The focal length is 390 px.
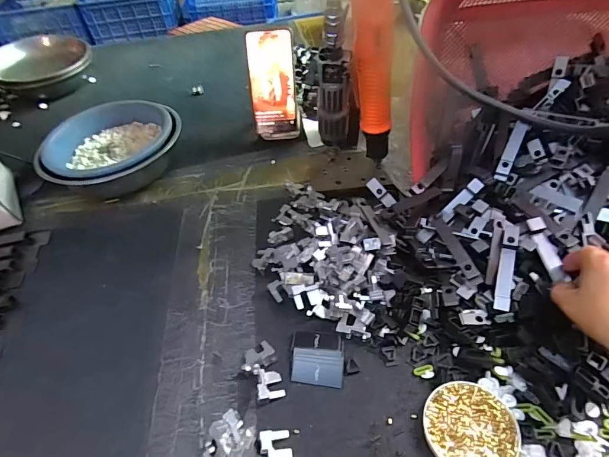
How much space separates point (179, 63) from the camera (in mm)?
920

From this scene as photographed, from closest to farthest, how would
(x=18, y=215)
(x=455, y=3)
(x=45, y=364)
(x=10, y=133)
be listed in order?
(x=45, y=364) < (x=455, y=3) < (x=18, y=215) < (x=10, y=133)

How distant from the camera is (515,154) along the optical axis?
476mm

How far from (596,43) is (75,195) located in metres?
0.776

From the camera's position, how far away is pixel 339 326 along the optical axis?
414 millimetres

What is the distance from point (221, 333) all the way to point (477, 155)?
0.407 m

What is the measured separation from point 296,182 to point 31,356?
399 millimetres

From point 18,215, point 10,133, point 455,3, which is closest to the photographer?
point 455,3

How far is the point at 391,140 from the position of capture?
0.577m

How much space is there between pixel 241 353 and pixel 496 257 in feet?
0.977

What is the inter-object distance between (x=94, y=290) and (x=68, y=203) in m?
0.204

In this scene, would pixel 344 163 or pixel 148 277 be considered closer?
pixel 148 277

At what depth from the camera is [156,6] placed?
221.9 cm

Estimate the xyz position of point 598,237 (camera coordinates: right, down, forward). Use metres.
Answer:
(0.309, 0.009, 0.408)

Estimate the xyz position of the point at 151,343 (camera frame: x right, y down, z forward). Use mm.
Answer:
(-174, 130, 442)

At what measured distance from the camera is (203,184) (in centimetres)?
62.8

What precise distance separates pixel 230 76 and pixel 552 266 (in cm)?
72.2

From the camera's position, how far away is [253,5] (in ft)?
7.267

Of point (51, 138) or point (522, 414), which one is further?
point (51, 138)

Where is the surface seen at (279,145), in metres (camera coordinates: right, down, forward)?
(-0.045, -0.150, 0.699)

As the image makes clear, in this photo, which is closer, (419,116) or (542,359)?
(542,359)

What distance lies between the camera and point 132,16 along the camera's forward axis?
7.297 ft

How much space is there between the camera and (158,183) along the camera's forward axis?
0.638m
